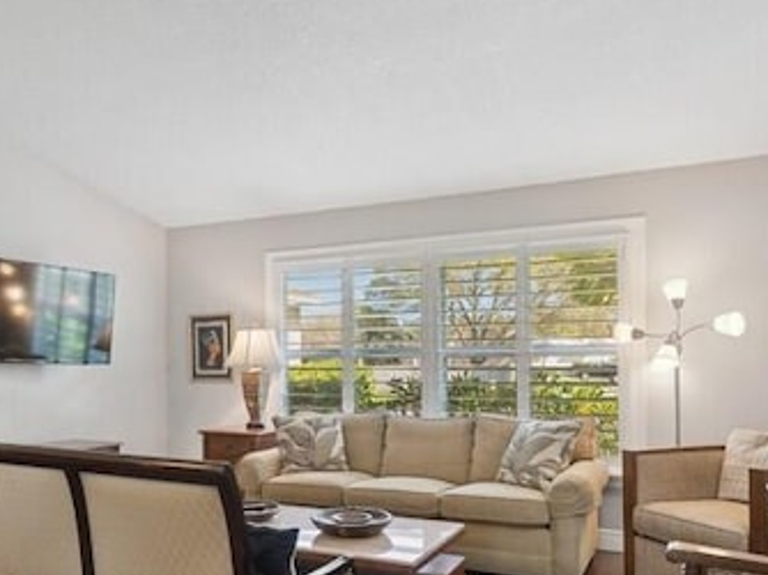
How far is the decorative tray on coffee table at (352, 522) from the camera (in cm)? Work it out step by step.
Endpoints: (311, 521), (391, 521)
Real span ~ 35.9 cm
Span in the image = 391 - 311 = 80 px
Focal length ~ 720 px
Distance from the camera = focal length * real span / span in the image = 720 * 35.9 / 80 = 323.1 cm
